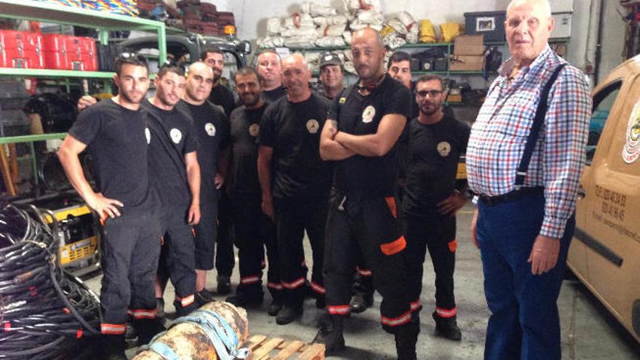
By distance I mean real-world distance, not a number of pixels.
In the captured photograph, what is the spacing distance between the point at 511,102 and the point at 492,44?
6961 millimetres

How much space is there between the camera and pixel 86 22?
15.0ft

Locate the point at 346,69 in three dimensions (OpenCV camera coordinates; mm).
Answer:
(512, -2130, 8977)

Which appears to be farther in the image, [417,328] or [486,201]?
[417,328]

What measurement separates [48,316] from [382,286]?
199 cm

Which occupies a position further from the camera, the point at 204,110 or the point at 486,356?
the point at 204,110

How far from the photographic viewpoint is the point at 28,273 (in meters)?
2.68

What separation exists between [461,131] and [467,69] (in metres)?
5.71

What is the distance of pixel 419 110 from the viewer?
3236mm

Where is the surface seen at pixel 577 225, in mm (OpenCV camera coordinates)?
(1864, 326, 3367)

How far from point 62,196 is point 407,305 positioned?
3.35 metres

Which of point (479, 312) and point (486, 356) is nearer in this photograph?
point (486, 356)

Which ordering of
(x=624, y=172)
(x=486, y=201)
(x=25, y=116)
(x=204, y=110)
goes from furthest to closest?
(x=25, y=116), (x=204, y=110), (x=624, y=172), (x=486, y=201)

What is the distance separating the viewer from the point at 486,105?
2195 millimetres

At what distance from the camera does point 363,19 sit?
888 cm

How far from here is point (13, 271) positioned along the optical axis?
2.62 m

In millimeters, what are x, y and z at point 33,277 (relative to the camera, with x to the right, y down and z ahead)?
(-1665, 565, 2703)

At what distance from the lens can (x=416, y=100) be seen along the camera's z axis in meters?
3.19

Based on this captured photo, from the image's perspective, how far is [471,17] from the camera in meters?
8.16

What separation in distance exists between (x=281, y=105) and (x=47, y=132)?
8.61ft

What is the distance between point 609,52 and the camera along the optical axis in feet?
26.5

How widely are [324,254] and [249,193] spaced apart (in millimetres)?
804

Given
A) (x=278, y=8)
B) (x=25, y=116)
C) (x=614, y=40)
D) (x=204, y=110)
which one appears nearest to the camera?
(x=204, y=110)
